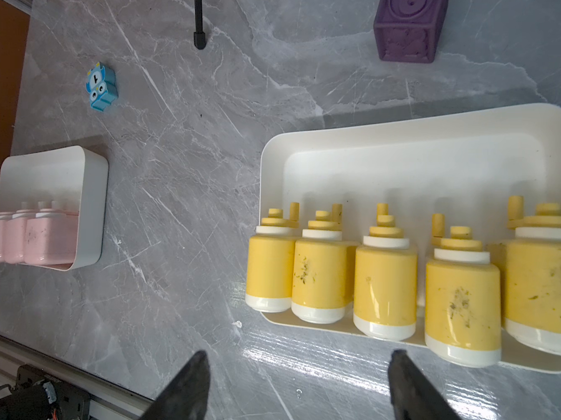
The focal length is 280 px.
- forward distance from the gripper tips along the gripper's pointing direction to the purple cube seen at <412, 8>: 234 mm
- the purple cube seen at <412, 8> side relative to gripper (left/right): right
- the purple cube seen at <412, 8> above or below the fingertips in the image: above
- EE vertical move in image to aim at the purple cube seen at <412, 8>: up
